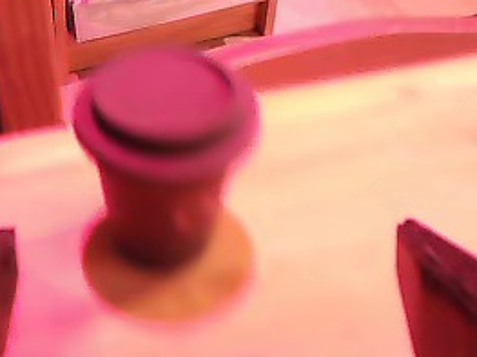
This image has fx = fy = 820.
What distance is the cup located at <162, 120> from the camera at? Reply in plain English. The cup located at <162, 120> has a depth from the camera of 6.0 inches.
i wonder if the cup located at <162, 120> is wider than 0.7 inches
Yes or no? Yes.
